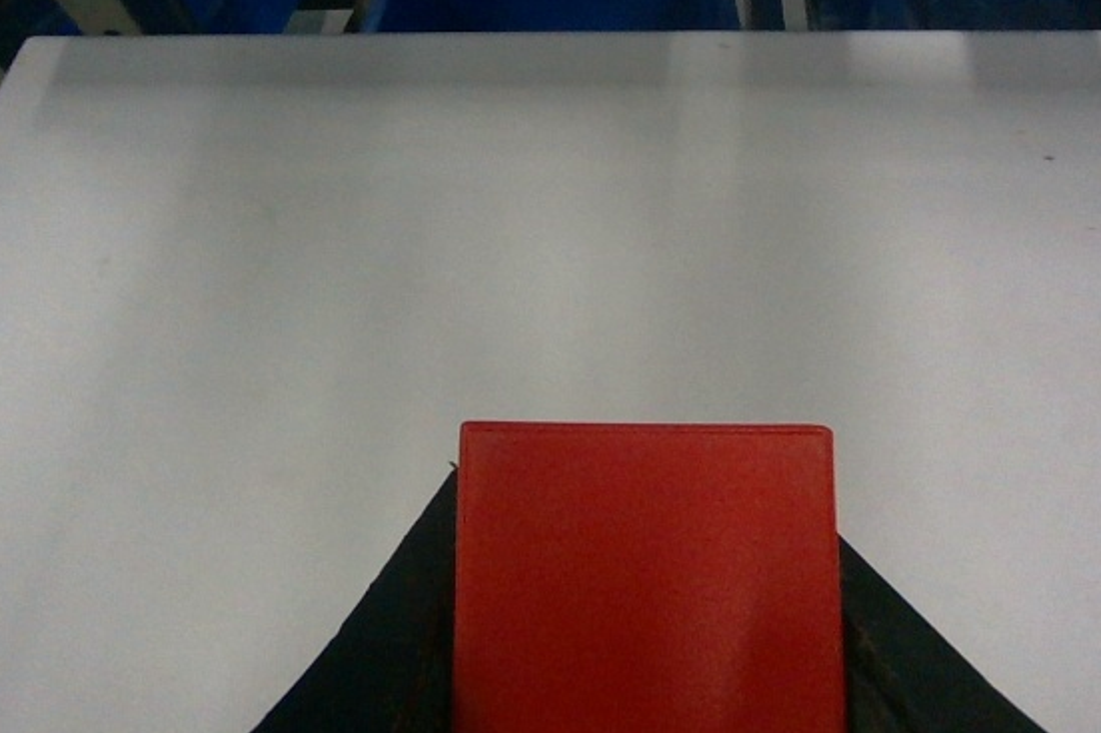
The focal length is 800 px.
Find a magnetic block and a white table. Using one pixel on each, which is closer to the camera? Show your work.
Magnetic block: at (644, 596), depth ≈ 7.1 cm
White table: at (290, 326), depth ≈ 32.4 cm
Depths: 7.1 < 32.4
Answer: magnetic block
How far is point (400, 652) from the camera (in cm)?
6.6
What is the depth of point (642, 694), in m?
0.07
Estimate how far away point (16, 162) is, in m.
0.38
